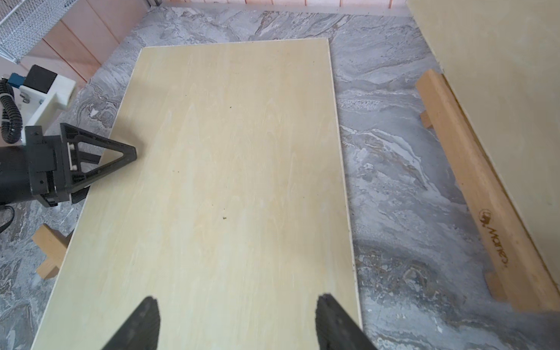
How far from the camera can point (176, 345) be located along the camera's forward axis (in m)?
0.220

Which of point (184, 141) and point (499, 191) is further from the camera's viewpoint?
point (184, 141)

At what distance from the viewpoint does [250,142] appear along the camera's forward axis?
31.2cm

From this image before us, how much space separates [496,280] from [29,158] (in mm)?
417

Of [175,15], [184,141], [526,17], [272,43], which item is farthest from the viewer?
[175,15]

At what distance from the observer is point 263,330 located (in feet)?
0.740

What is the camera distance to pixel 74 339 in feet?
0.720

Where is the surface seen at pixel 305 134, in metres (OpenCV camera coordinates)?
(0.027, -0.046, 0.316)

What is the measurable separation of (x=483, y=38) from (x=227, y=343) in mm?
322

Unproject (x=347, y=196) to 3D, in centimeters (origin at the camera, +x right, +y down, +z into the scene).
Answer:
(7.1, 2.1, 29.3)

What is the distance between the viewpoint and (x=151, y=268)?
247 millimetres

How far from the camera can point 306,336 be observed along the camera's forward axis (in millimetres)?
223

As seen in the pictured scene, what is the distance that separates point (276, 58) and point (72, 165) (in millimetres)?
298

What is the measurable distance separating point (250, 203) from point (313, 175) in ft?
0.251

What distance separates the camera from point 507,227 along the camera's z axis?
7.95 inches

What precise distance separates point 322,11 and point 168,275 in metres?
0.443

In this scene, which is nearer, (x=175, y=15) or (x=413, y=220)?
(x=413, y=220)

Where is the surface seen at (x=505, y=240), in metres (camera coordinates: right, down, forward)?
(0.150, 0.041, 0.202)

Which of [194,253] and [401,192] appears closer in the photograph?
[194,253]

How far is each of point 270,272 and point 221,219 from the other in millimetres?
71

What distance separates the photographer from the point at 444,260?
0.254 metres

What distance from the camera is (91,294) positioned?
0.773 feet

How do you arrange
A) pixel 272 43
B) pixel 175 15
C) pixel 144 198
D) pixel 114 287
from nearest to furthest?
pixel 114 287
pixel 144 198
pixel 272 43
pixel 175 15
